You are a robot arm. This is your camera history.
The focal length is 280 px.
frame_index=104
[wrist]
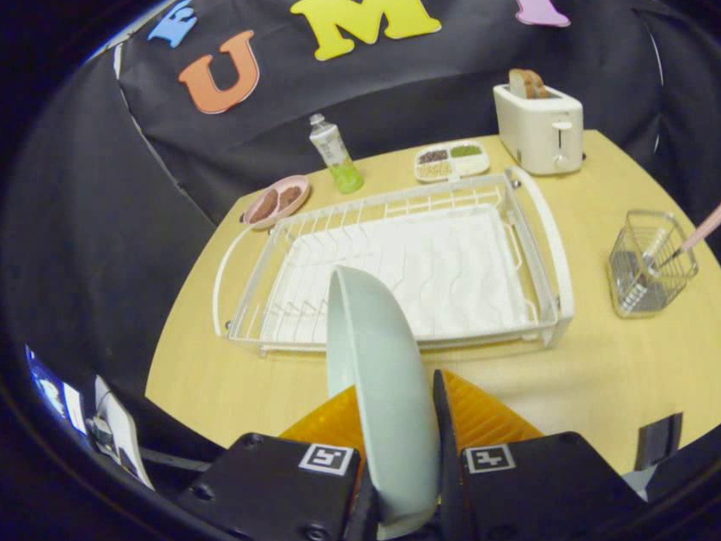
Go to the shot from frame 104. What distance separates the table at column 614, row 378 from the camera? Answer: Around 16.0 cm.
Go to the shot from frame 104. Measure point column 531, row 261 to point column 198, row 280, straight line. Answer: Around 75.9 cm.
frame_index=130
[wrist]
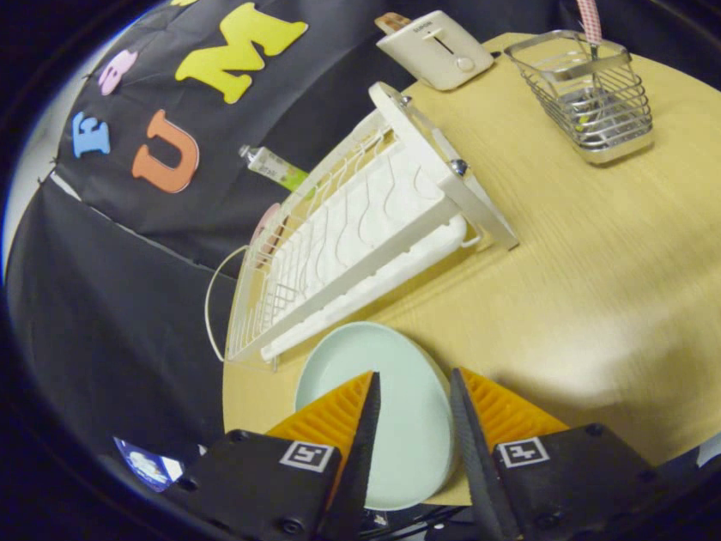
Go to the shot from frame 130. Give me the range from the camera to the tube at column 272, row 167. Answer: Around 51.3 cm.
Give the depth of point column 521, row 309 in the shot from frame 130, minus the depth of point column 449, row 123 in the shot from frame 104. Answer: -49.2 cm.
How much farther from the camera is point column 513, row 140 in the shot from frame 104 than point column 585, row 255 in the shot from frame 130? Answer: 31.0 cm.
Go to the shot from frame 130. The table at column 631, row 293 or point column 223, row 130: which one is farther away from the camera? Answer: Point column 223, row 130.
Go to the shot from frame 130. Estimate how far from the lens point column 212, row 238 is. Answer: Around 101.5 cm.
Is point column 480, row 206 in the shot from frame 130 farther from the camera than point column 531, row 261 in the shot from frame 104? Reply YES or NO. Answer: NO.
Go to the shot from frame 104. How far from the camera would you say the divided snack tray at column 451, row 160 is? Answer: Around 55.6 cm.
